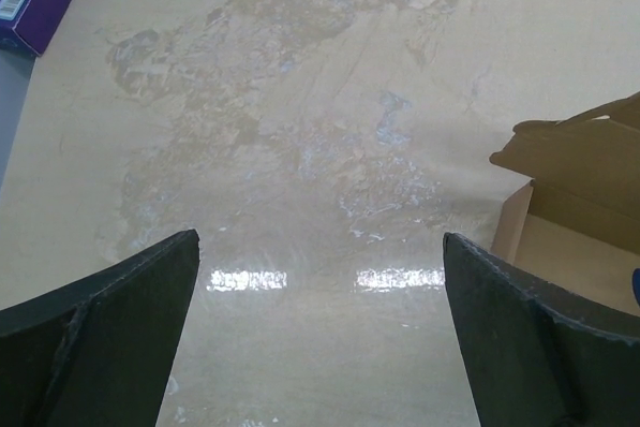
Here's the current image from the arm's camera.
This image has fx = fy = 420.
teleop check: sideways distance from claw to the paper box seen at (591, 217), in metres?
0.212 m right
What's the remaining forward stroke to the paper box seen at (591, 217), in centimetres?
around 11.6 cm
